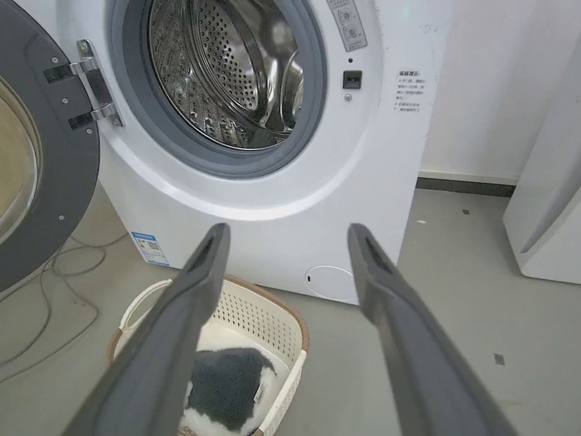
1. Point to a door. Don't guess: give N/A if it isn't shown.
(72, 157)
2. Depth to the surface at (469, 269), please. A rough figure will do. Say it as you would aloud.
seventy-three centimetres
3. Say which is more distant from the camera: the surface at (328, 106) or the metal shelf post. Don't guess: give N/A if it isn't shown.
N/A
